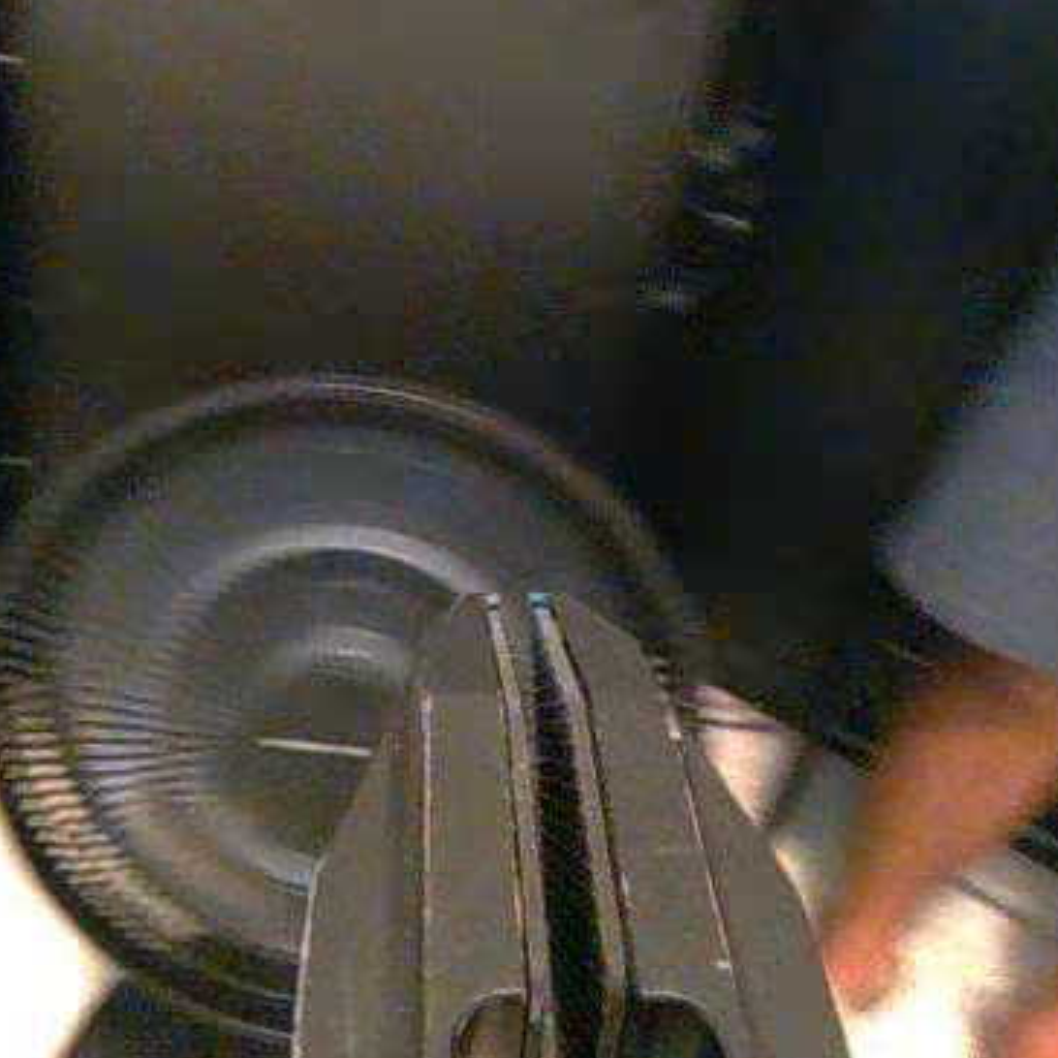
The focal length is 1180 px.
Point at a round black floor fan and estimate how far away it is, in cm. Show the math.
Pixel: (225, 588)
Opposite edges: (41, 871), (537, 436)
Size in pixels = √((537 - 41)² + (871 - 436)²) = 660 px
True size ≈ 30.4 cm
Distance from the camera = focal length × true size / size in pixels = 1180 × 30.4 / 660 = 54.4 cm
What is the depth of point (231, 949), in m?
0.565
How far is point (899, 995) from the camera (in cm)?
97.5
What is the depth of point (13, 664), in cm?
52.5
